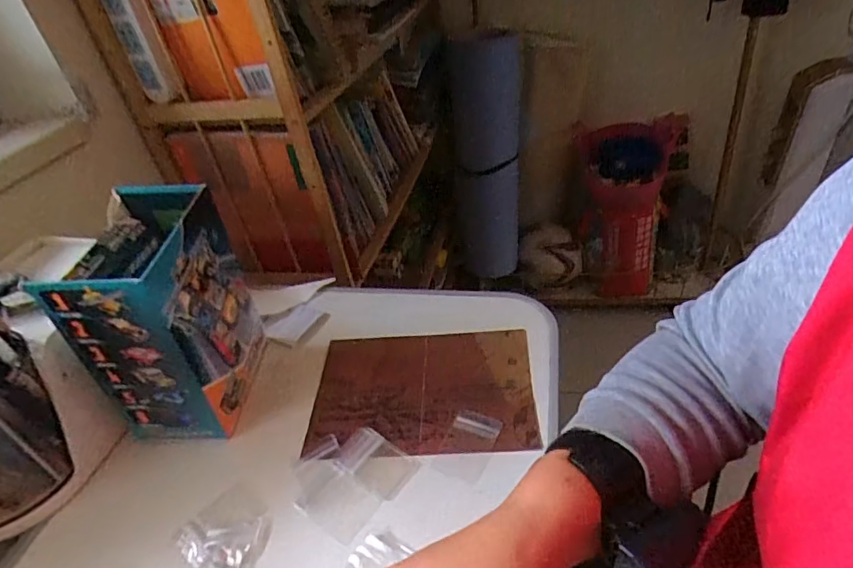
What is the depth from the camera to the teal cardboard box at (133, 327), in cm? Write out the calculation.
Edges: (143, 185), (143, 437)
Real size parallel to the image plane ≈ 21.1 cm
Apparent size = 437 - 185 = 252 px
Focal length ≈ 520 px
Distance = focal length · real size / apparent size = 520 · 21.1 / 252 = 43.5 cm
